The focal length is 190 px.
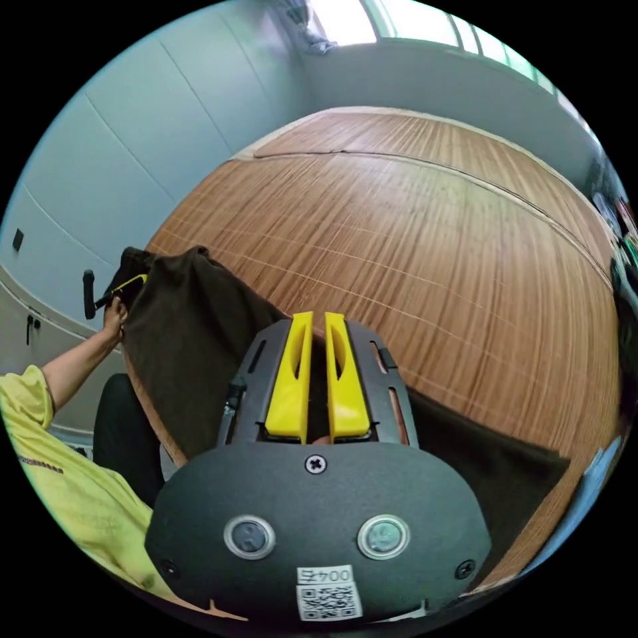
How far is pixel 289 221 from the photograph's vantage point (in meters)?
0.347

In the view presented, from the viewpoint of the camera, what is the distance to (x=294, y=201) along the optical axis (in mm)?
369

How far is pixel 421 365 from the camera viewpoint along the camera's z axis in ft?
0.653

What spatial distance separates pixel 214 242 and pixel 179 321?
0.217 m

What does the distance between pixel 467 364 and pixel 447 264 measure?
14.9cm

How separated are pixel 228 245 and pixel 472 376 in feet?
1.638

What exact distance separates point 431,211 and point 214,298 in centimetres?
42.6

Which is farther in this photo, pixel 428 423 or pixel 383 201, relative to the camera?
pixel 383 201

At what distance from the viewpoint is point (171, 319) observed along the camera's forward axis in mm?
312

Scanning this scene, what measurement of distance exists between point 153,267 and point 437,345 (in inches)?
25.89

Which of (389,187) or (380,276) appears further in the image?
(389,187)

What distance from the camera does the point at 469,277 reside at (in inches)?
8.60

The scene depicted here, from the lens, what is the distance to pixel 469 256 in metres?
0.228

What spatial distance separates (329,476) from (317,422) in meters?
0.153

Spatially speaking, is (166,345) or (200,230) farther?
(200,230)

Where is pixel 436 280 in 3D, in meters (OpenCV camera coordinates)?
(0.174, -0.059, 0.231)

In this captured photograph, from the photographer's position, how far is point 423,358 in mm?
202

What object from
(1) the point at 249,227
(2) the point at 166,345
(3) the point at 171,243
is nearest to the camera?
(2) the point at 166,345

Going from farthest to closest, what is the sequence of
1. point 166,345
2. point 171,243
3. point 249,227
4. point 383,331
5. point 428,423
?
1. point 171,243
2. point 249,227
3. point 166,345
4. point 383,331
5. point 428,423

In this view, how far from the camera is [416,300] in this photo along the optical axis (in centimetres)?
23.0

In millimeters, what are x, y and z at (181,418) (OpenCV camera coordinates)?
(-225, 162, 235)

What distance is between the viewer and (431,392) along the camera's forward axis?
0.185m

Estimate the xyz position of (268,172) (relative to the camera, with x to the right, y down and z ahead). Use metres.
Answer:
(-0.154, -0.479, 0.474)
